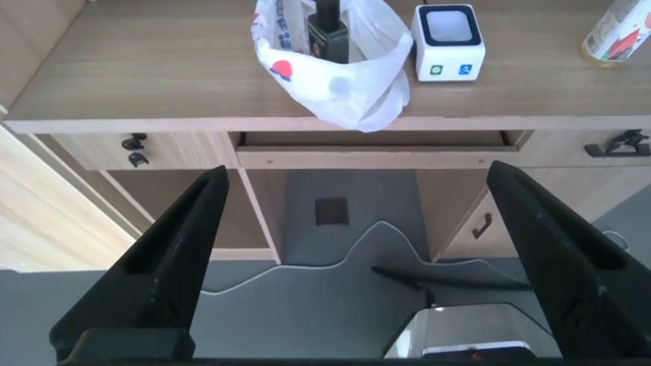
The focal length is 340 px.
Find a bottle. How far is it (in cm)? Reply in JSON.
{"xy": [327, 26], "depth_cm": 44.5}
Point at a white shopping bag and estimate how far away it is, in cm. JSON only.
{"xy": [353, 93], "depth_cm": 43.1}
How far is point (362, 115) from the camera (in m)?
0.44
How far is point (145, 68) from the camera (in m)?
0.56
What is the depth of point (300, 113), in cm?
50.0
